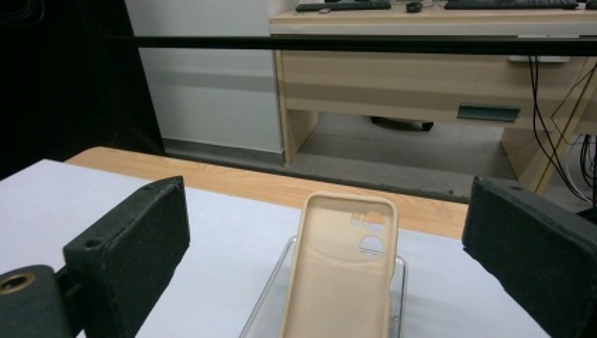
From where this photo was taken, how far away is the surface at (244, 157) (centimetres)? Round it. 177 centimetres
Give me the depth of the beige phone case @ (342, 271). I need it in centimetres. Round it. 25 centimetres
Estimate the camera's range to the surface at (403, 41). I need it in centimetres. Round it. 91 centimetres
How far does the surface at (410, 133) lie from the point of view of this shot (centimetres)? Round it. 195 centimetres
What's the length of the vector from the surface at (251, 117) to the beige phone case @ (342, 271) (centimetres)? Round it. 143 centimetres
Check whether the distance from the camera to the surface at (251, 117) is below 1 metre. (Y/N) N
